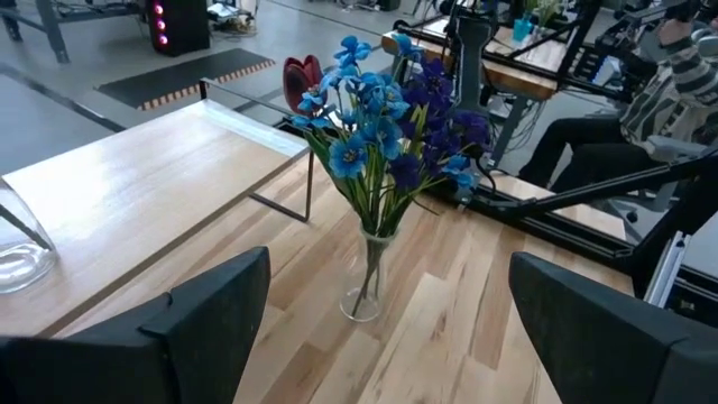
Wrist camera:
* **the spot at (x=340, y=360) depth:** 16.9 inches
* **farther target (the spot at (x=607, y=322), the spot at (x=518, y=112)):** the spot at (x=518, y=112)
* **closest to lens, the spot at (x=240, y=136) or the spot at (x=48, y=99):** the spot at (x=240, y=136)
